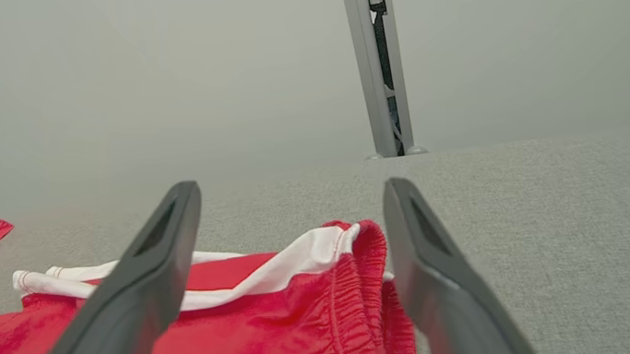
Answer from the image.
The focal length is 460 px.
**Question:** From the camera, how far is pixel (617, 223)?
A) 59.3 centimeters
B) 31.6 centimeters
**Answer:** B) 31.6 centimeters

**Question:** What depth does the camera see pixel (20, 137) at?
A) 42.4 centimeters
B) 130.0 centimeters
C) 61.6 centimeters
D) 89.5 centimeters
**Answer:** D) 89.5 centimeters

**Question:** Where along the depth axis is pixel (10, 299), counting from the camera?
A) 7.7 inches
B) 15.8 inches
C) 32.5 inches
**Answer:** B) 15.8 inches

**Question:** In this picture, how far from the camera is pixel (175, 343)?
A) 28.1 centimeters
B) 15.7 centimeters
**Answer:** A) 28.1 centimeters

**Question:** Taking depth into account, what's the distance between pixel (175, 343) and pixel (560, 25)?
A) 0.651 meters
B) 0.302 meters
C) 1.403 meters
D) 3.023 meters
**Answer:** A) 0.651 meters

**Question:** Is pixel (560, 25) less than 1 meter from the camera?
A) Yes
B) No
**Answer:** A) Yes

